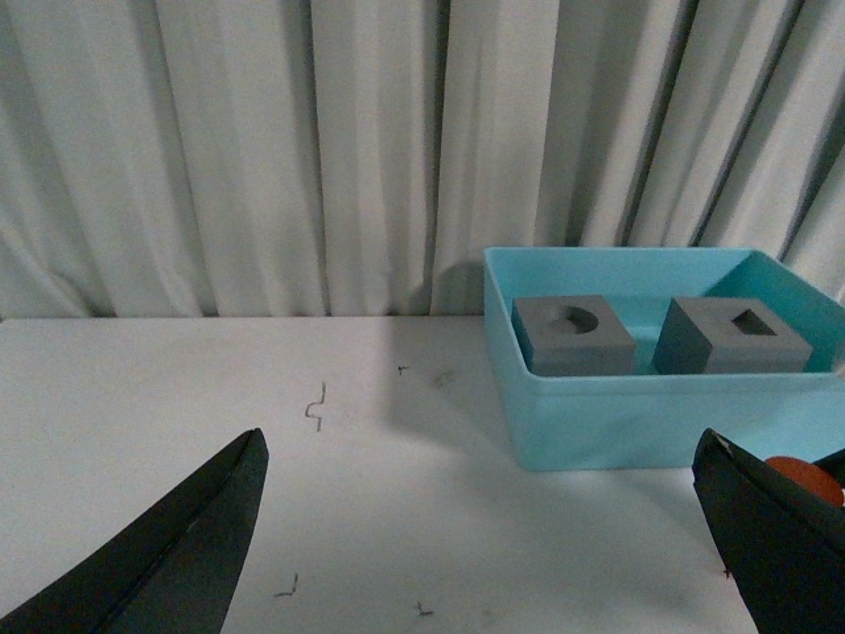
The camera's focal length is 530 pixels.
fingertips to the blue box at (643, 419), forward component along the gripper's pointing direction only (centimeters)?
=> 23.6 centimeters along the approach axis.
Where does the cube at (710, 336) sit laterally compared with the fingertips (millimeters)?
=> 244 millimeters right, more or less.
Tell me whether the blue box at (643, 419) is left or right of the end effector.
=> Looks like right.
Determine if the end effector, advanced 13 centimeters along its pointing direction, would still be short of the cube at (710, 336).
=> Yes.
